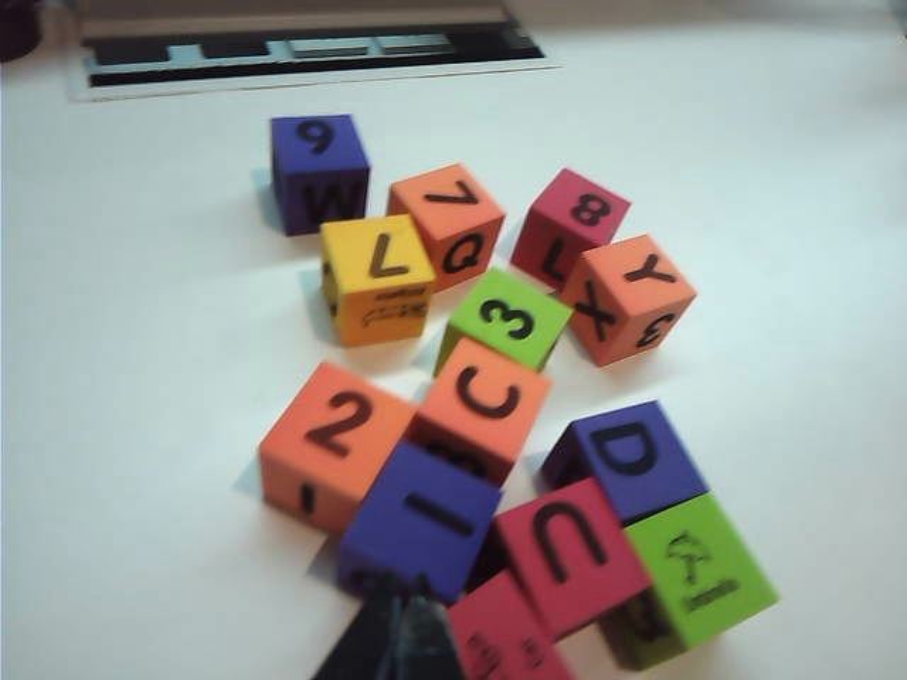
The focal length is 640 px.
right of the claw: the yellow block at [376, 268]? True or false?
false

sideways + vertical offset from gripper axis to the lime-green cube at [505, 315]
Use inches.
right by 1.1 in, then down by 2.8 in

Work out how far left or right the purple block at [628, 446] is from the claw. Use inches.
right by 3.3 in

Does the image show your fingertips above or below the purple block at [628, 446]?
below

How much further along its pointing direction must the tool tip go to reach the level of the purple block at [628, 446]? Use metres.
0.176 m

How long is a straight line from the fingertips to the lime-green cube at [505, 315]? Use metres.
0.247 m

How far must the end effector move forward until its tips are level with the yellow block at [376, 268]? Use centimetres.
24.7 cm

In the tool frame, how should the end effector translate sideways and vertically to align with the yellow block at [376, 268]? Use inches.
left by 1.6 in, then down by 2.0 in

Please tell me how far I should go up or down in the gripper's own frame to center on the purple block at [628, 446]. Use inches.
down by 4.3 in

